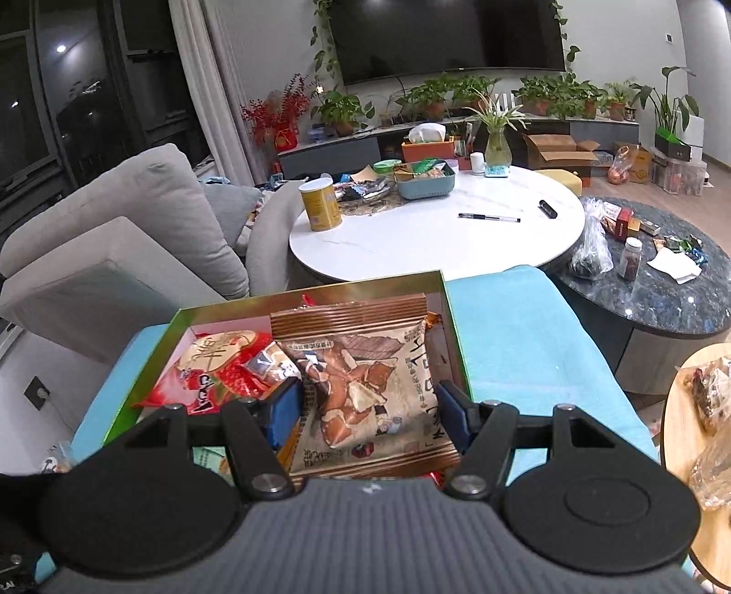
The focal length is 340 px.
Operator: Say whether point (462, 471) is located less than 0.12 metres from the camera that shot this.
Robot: Yes.
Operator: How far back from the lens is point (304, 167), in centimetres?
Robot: 208.4 centimetres.
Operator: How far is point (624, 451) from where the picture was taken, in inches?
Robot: 2.1 inches.
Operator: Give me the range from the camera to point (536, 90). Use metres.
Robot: 1.719 metres.
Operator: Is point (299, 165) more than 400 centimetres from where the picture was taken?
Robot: No.
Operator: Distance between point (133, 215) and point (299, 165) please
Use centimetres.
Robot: 185.5 centimetres.
